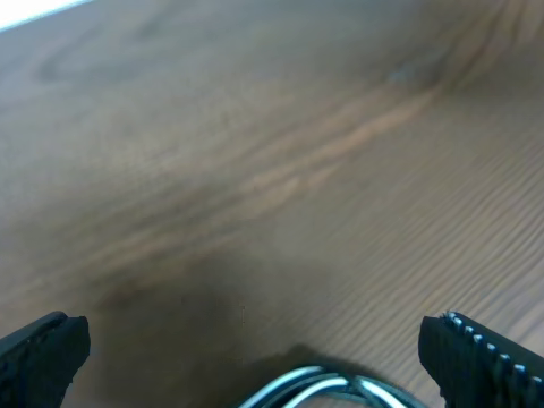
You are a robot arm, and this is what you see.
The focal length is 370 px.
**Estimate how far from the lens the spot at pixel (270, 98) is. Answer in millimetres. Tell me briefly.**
The spot at pixel (270, 98) appears at a camera distance of 328 millimetres.

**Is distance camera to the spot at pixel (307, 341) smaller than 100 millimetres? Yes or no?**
No.

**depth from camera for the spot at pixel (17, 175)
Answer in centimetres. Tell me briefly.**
The z-distance from the camera to the spot at pixel (17, 175) is 27.2 centimetres.

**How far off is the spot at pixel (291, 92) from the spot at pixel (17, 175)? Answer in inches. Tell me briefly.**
From the spot at pixel (17, 175) to the spot at pixel (291, 92) it is 9.2 inches.

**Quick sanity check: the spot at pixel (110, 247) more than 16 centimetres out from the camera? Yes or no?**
Yes.

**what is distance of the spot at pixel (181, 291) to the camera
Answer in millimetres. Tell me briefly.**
The estimated depth of the spot at pixel (181, 291) from the camera is 229 millimetres.

